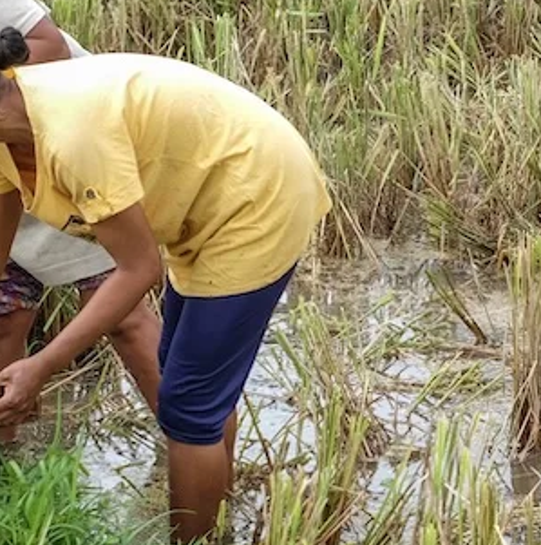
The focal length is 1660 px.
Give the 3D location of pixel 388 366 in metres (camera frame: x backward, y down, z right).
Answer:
(-4.21, 0.24, 0.30)

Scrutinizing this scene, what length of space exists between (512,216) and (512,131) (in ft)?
1.51

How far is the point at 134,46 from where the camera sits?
5822 millimetres

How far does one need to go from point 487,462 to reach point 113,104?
141 cm

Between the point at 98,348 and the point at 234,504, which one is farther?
the point at 98,348

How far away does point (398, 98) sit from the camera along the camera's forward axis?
205 inches

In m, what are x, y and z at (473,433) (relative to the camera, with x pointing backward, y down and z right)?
(-3.55, 0.34, 0.43)

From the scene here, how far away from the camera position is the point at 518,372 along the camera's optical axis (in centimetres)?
381

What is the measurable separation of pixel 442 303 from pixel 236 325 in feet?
5.03

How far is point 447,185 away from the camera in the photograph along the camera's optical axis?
491 cm

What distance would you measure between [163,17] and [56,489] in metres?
3.04

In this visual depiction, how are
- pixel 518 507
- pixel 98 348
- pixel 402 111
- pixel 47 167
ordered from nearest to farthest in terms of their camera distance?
pixel 47 167
pixel 518 507
pixel 98 348
pixel 402 111

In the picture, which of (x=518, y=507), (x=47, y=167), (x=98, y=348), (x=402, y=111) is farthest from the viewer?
(x=402, y=111)

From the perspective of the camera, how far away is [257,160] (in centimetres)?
298

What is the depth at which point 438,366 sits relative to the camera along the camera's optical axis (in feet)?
13.8

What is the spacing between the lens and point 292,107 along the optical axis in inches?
209

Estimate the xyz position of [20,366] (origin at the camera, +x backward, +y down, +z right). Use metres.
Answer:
(-3.02, 0.17, -0.46)

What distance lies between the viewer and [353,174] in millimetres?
4916

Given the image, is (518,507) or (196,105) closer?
(196,105)

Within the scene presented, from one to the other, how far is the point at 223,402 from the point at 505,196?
1.86 meters

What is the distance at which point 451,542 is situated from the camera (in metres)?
3.04

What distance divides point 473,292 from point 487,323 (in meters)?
0.19

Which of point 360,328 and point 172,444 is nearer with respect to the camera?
point 172,444
